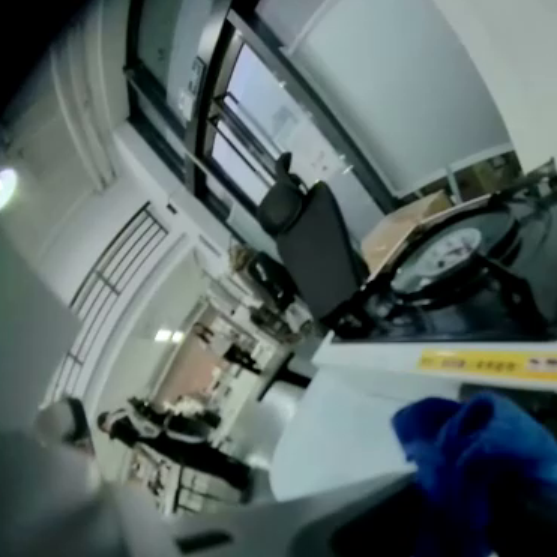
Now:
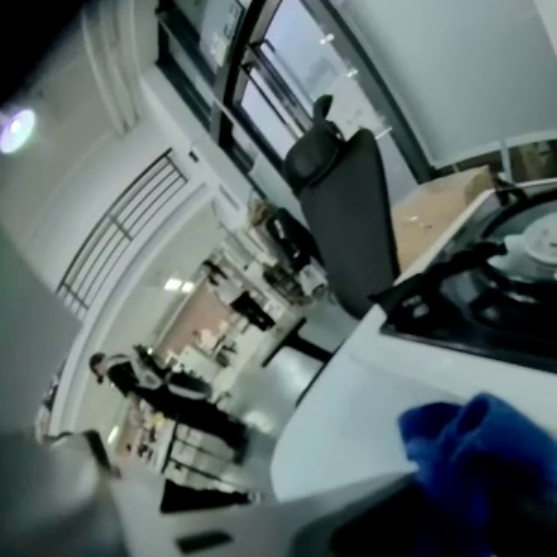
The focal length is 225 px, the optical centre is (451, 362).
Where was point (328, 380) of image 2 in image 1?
[312, 392]
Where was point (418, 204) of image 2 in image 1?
[384, 235]
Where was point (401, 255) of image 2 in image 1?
hidden
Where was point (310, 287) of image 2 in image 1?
[296, 324]
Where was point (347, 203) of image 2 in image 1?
[316, 245]
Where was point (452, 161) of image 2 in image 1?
[412, 189]
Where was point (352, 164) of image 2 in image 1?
[314, 213]
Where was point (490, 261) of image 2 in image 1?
[392, 284]
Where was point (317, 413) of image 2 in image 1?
[303, 421]
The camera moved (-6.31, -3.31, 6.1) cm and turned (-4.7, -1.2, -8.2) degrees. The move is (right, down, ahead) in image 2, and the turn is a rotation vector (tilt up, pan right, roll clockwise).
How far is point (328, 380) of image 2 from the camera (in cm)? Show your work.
Same point in image 1: (312, 392)
Lens distortion: too large to triangulate
Estimated depth ≈ 30.1 cm
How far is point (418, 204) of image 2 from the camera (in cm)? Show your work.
Same point in image 1: (384, 235)
Lens distortion: too large to triangulate
Estimated depth ≈ 93.1 cm
